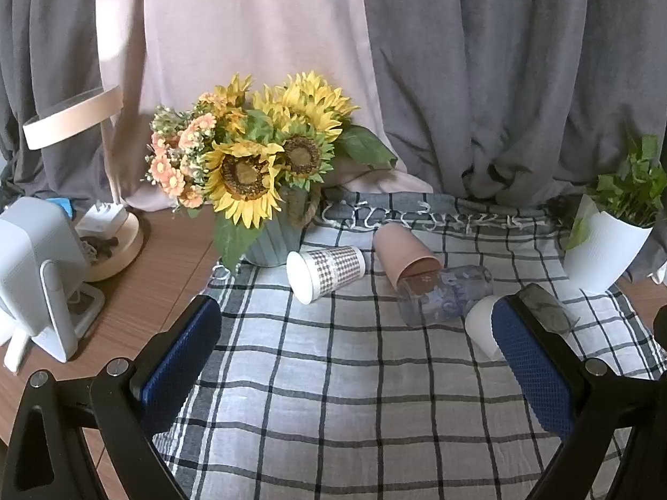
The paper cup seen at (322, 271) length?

10.6cm

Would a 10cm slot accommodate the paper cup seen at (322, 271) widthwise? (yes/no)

yes

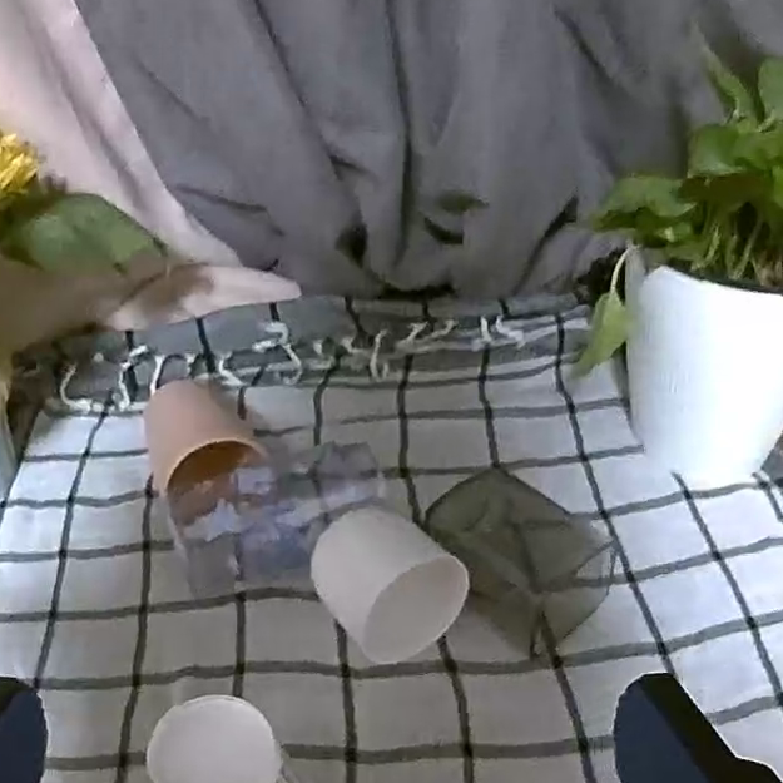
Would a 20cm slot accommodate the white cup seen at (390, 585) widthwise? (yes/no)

yes

